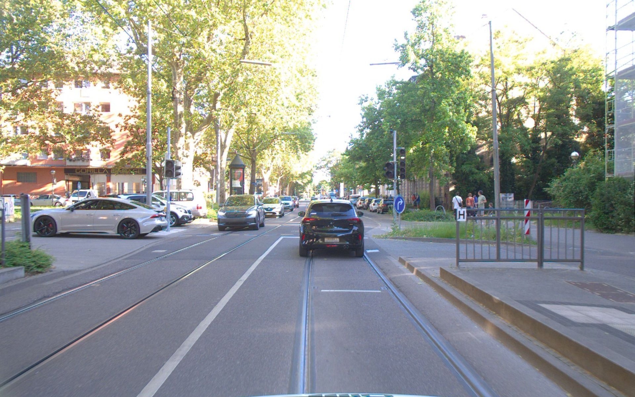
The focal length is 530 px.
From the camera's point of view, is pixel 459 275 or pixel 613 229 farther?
pixel 613 229

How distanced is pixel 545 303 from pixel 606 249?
1032cm

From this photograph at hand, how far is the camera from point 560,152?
45.2 metres

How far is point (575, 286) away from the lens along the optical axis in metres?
7.41

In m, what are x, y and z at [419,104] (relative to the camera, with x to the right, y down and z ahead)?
(6.72, -5.97, 36.99)

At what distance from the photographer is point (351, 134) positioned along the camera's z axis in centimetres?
6282

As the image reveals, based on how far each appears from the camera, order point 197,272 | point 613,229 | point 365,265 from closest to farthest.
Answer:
1. point 197,272
2. point 365,265
3. point 613,229

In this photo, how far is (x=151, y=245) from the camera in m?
17.5

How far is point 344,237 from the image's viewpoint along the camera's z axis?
42.7ft

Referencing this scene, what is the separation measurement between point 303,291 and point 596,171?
21302 millimetres

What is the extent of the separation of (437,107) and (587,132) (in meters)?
21.9

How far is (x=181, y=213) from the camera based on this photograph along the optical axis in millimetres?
27809

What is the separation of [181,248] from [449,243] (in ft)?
26.9

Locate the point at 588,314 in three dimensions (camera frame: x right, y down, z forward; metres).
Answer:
(2.77, 1.18, 5.57)

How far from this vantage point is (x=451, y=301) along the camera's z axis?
766 centimetres

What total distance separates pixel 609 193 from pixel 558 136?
68.7 feet

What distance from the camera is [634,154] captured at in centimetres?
2241

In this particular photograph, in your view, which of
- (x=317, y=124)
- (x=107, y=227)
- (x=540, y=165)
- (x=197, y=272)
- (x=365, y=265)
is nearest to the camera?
(x=197, y=272)

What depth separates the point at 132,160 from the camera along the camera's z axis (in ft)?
196

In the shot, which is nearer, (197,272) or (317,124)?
(197,272)

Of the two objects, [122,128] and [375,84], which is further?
[122,128]

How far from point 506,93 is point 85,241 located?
3633 centimetres

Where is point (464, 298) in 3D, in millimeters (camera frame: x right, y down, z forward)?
(1950, 1353, 7336)
